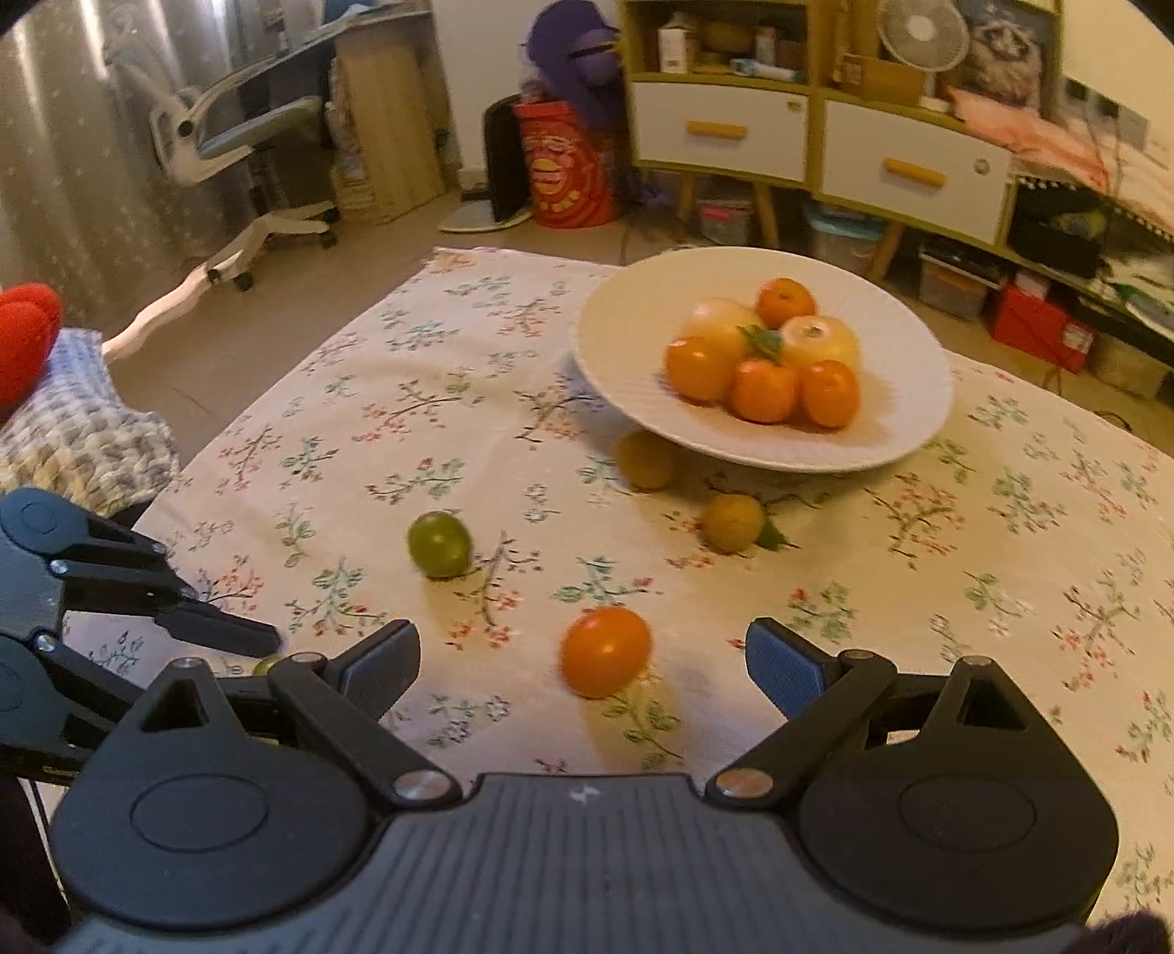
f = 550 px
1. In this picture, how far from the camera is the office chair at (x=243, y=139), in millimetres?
The depth is 1101 mm.
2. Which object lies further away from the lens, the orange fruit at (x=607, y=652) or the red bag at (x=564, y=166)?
The red bag, by depth.
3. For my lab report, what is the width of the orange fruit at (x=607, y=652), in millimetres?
It's about 37 mm across.
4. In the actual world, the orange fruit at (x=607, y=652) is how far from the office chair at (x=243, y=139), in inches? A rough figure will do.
Roughly 69 in in a straight line.
